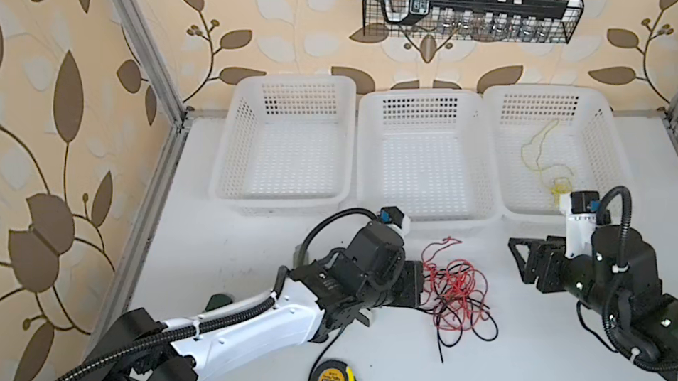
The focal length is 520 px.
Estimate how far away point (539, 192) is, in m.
1.076
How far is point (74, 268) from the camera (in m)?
0.892
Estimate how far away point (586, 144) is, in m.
1.130
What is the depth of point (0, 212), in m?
0.722
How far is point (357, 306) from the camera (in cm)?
64.4
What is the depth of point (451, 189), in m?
1.090
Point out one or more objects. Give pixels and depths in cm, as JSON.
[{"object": "black socket tool set", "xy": [495, 4], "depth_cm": 83.7}]
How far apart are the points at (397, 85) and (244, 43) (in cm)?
34.6
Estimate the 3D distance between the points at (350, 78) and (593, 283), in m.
0.705
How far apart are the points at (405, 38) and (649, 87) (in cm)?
58.0
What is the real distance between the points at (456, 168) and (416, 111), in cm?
15.1
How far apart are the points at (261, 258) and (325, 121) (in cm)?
35.8
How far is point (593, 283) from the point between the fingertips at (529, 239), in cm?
17.6
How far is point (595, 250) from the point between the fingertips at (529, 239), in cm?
20.3
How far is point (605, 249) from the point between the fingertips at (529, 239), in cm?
20.6
